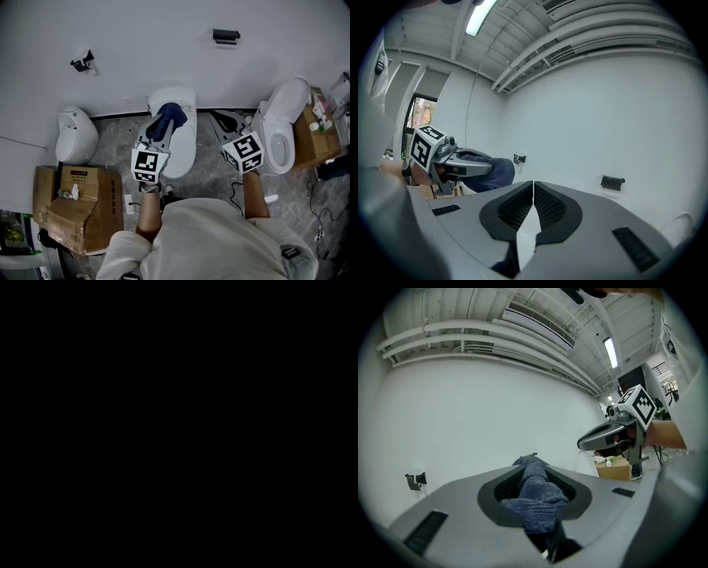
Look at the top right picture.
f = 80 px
Input: Measure the cloth seen at <497, 170> to the surface at <589, 80>, straight line. [meters]
Output: 1.18m
Input: So how far away from us is the cloth seen at <497, 170> in this picture, in meters?
Output: 0.17m
Input: distance the surface at <577, 138> and the surface at <474, 127>
[meters]
Output: 1.89m
Input: Can you measure the surface at <497, 120> to the surface at <514, 146>, in meters?
Output: 0.99m
Input: Roughly how far is the surface at <463, 103> from the surface at <493, 119> in the actual scene, in meters?
Output: 0.75m
Input: Can you tell how far the surface at <514, 146> is from the camera, in meters?
Output: 1.38m
Input: What's the depth to the surface at <493, 119>, in meters?
Output: 1.83m
Input: Pick the farther one: the surface at <497, 120> or the surface at <577, 138>.
Output: the surface at <497, 120>
